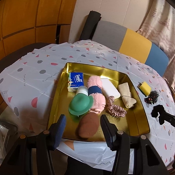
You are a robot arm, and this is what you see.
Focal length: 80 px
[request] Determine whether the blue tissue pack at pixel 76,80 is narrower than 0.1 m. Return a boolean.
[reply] True
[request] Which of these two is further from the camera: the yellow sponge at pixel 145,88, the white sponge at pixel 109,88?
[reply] The yellow sponge
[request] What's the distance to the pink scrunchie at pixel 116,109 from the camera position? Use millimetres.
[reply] 243 mm
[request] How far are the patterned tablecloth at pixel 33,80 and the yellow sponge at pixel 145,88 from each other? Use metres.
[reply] 0.533 m
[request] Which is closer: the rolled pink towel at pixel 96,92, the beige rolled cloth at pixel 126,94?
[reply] The rolled pink towel
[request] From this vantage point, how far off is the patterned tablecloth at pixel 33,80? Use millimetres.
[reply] 279 mm
